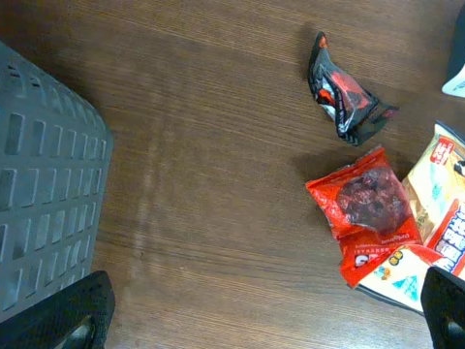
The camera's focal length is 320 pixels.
pre-approach gripper alignment for the dark wrapper: 8.3 centimetres right; 0.3 centimetres up
remaining stroke from fingertips to the yellow-white snack bag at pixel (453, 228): 21.5 centimetres
the yellow-white snack bag left/right from fingers: 20.4 centimetres right
the red packet lateral displacement relative to the gripper: 11.1 centimetres right
the grey basket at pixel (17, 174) lateral offset from jaws: 16.6 centimetres left
remaining gripper advance to the dark wrapper: 30.1 centimetres
